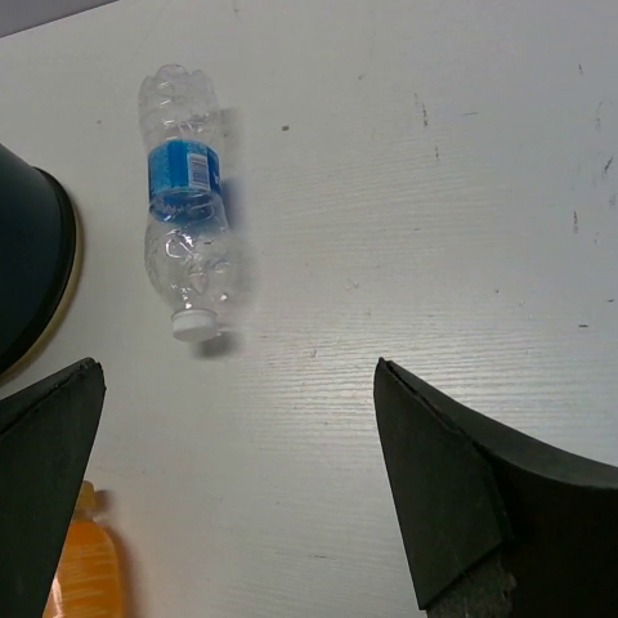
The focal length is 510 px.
Operator: How far away from the fingertips is the motion-blurred orange bottle at pixel 85,589? (in mm) Roughly is fine. Tell me briefly.
Robot: Estimated at 252 mm.
